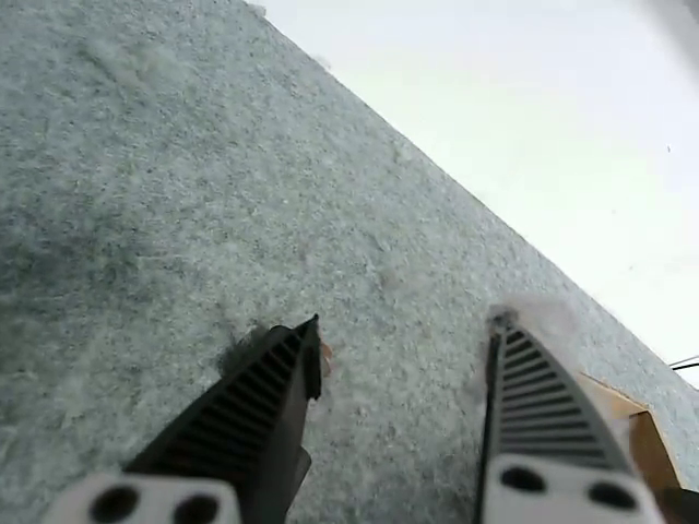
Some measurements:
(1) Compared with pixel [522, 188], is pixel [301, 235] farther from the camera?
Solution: No
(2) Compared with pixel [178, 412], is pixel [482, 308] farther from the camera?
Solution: Yes
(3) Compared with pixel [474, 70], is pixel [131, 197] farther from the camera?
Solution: No
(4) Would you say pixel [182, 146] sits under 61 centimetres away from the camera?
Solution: Yes
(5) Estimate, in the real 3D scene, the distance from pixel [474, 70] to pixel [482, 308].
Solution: About 19.7 centimetres
